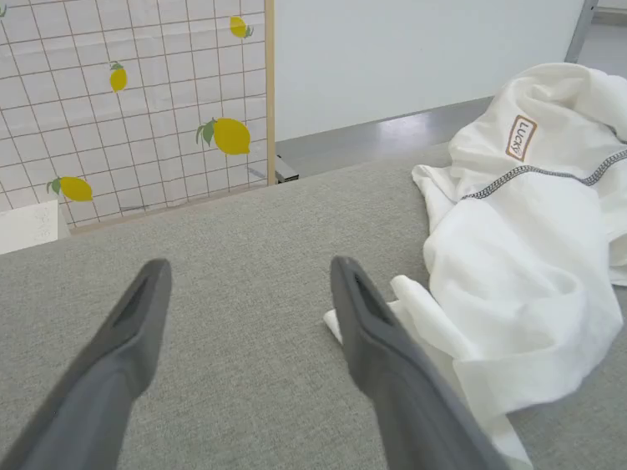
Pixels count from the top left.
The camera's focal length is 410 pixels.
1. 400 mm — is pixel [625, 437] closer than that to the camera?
Yes.
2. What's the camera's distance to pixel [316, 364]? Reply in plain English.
Close to 227 mm.
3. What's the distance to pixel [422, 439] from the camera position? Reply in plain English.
I'd say 67 mm.
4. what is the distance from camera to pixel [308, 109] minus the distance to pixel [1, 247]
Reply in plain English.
My estimate is 525 mm.
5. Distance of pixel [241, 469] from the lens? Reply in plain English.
178 mm or so.
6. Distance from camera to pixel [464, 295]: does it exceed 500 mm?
No.
